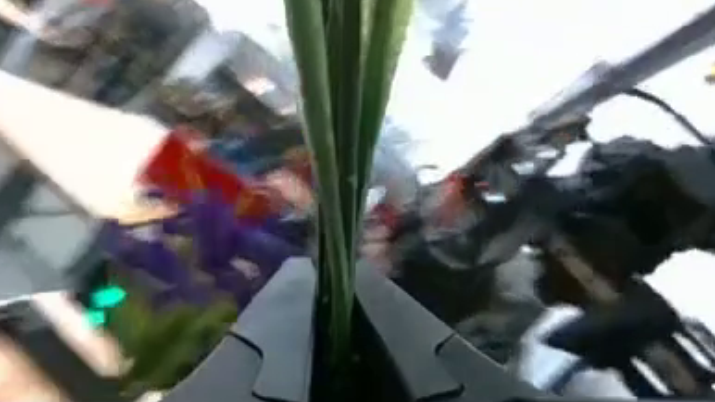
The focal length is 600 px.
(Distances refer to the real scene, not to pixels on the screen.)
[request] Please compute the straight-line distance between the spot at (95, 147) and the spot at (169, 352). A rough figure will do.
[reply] Roughly 167 centimetres.
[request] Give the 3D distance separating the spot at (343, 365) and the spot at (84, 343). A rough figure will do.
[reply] Roughly 80 centimetres.
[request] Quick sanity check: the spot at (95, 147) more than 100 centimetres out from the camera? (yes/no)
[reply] Yes.
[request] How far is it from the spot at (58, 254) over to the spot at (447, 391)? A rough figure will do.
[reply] Roughly 320 centimetres.
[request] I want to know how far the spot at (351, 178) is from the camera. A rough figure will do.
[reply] Roughly 9 centimetres.
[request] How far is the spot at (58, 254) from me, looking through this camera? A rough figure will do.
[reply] Roughly 286 centimetres.
